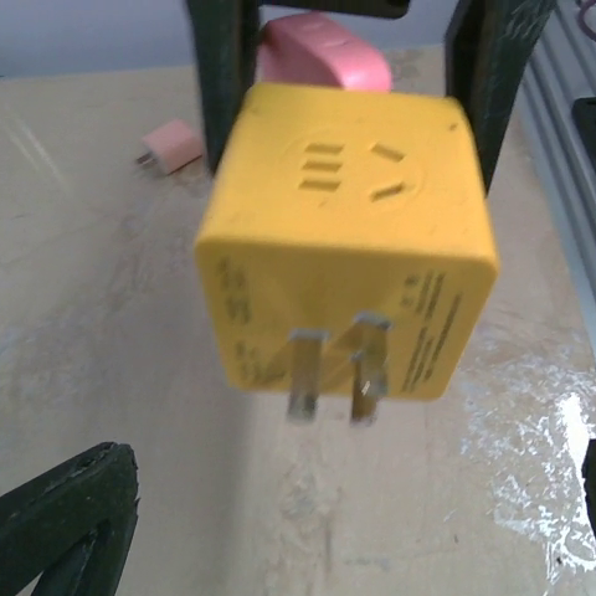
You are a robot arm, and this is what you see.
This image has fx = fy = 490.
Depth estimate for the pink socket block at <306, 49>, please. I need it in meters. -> 0.136 meters.
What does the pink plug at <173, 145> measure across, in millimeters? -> 45 millimeters.
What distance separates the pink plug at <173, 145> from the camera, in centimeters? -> 45.4 centimeters.
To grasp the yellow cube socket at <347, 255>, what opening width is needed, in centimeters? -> 5.7 centimeters.
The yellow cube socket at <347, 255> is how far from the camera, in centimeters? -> 9.1 centimeters.
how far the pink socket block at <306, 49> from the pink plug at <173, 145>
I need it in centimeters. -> 36.1 centimeters.
